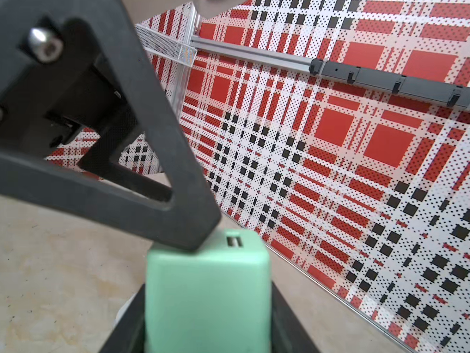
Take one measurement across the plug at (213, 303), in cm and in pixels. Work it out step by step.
Actual size ≈ 3.8 cm
Edges: (145, 303), (271, 303)
Size in the image = 271 - 145 = 126 px
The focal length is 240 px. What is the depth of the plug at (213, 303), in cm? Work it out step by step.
Distance = focal length * actual size / size in the image = 240 * 3.8 / 126 = 7.2 cm
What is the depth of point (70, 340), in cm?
32.1
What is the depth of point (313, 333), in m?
0.443
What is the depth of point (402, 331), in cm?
52.1
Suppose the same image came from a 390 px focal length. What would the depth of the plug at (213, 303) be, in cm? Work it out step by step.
Distance = focal length * actual size / size in the image = 390 * 3.8 / 126 = 11.8 cm
